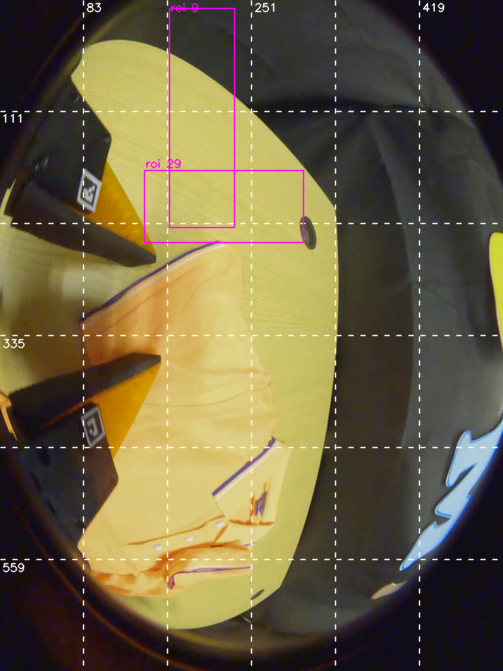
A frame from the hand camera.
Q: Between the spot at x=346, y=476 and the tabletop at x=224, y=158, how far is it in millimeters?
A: 601
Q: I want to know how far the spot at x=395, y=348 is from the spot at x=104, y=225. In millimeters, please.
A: 481
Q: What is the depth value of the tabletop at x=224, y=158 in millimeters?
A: 192
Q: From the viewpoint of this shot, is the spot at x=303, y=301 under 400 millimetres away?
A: Yes
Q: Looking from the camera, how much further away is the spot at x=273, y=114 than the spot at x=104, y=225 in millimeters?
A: 380
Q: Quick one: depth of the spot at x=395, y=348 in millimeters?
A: 350
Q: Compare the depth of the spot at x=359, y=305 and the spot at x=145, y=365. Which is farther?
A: spot at x=359, y=305
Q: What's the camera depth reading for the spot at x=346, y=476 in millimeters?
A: 383
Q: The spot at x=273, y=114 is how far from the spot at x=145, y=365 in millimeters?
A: 796
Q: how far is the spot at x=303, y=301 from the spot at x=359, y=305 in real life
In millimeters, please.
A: 179
